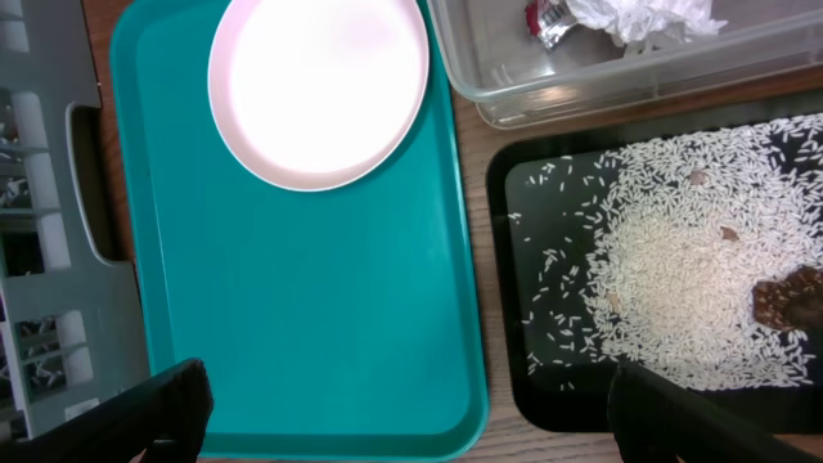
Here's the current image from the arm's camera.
The teal tray near (x=306, y=287) appears at a camera distance of 35 centimetres.
To point right at the white tissue wad, I need to shift 13 centimetres right and 8 centimetres up.
Projected onto the approach axis, the distance from the fingertips to the black tray near (x=567, y=410) comes to 14 centimetres.
The lateral correction needed for the teal tray near (x=306, y=287) is to the left.
To reach the black tray near (x=567, y=410), the hand has to go right.
